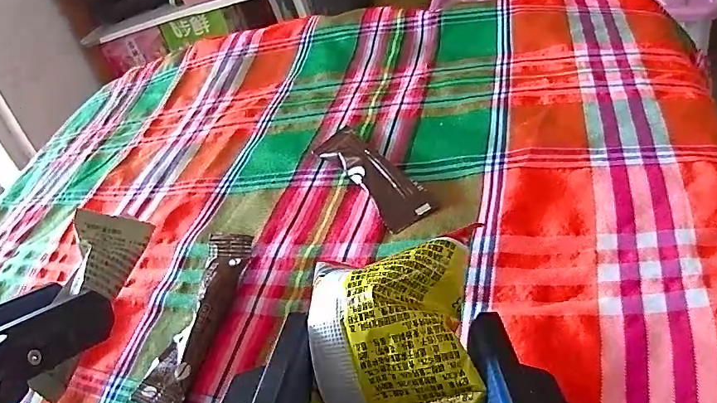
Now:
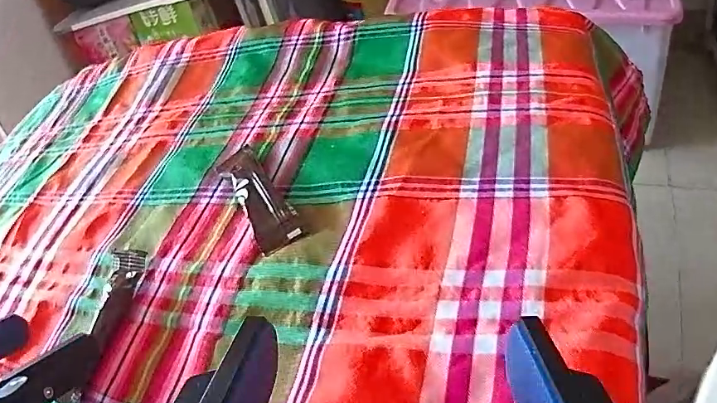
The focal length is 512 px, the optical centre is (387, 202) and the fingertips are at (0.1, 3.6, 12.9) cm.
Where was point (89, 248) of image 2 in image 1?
[172, 240]
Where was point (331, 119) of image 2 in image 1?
[434, 99]
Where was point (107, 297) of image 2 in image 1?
[206, 287]
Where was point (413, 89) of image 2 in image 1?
[514, 69]
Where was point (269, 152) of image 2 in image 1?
[372, 133]
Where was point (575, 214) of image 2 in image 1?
[706, 177]
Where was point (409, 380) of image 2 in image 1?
[586, 345]
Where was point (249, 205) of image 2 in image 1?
[367, 182]
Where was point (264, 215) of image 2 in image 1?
[386, 192]
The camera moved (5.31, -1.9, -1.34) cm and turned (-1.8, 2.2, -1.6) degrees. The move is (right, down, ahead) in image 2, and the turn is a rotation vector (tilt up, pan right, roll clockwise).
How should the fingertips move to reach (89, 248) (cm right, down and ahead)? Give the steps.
In image 1: (172, 240)
Lens distortion: too large to triangulate
Depth: about 27.9 cm
Right of the camera: about -18.5 cm
Down from the camera: about 2.8 cm
From the fingertips = (right, down, depth) - fingertips = (-18.5, 2.8, 27.9) - (0.1, 3.6, 12.9) = (-18.6, -0.8, 15.0) cm
Would the fingertips close on that exact spot? no
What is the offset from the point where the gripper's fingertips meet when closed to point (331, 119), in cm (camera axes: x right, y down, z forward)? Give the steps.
In image 1: (434, 99)
Lens distortion: small
Corrected for the turn = (434, 99) rotated by (1.8, -2.2, 1.6) degrees = (418, 84)
Parallax in x = 418 - 331 = 87 px
Pixels from centre = 418 - 387 = 31 px
Depth = (focal length * move right - pixels from centre * move ahead) / parallax = (512 * 5.31 - 31 * (-1.34)) / 87 = (2718.72 - (-41.54)) / 87 = 2760.26 / 87 = 31.7 cm
Right of the camera = (x - centre x) * depth / focal length = (331 - 387) * 31.7 / 512 = -3.5 cm
Down from the camera = (y - centre y) * depth / focal length = (119 - 202) * 31.7 / 512 = -5.1 cm
From the fingertips = (right, down, depth) - fingertips = (-3.5, -5.1, 31.7) - (0.1, 3.6, 12.9) = (-3.6, -8.7, 18.8) cm
Would the fingertips close on that exact spot? no
